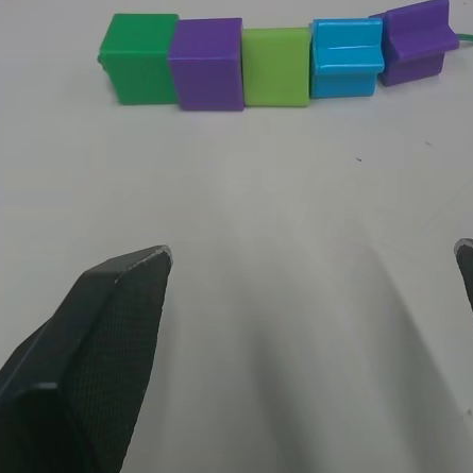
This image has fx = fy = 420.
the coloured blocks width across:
2.9 cm
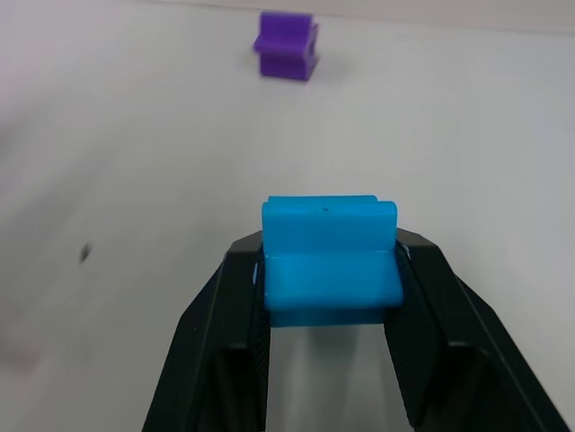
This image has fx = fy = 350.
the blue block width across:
2.9 cm
